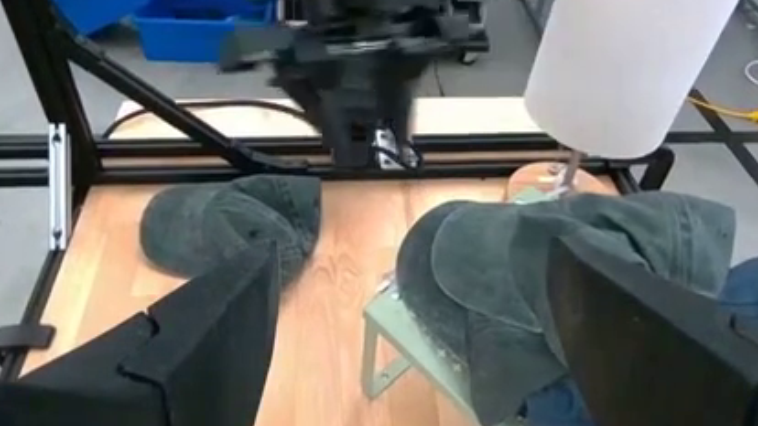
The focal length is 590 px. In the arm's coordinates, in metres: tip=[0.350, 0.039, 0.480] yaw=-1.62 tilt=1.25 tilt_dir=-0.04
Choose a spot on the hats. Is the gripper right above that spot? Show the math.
Hats: pixel (495, 273)
Spot straight below the gripper: below the picture
Error right in the picture ≈ 0.091 m
Error up in the picture ≈ 0.214 m
Picture right, in the arm's axes = (cos(yaw), sin(yaw)) = (cos(-1.62), sin(-1.62)) = (-0.049, -0.999)
Picture up, in the arm's axes = (-sin(yaw), cos(yaw)) = (0.999, -0.049)
Move = error right · picture right + error up · picture up = 0.091 · (-0.049, -0.999) + 0.214 · (0.999, -0.049) = (0.209, -0.101) m
New position = tip + move = (0.350, 0.039) + (0.209, -0.101) = (0.559, -0.062) m
Length of the move = √(0.209² + (-0.101)²) = 0.232 m
Lined up (within 0.02 m)? 0.232 ≥ 0.02, so no
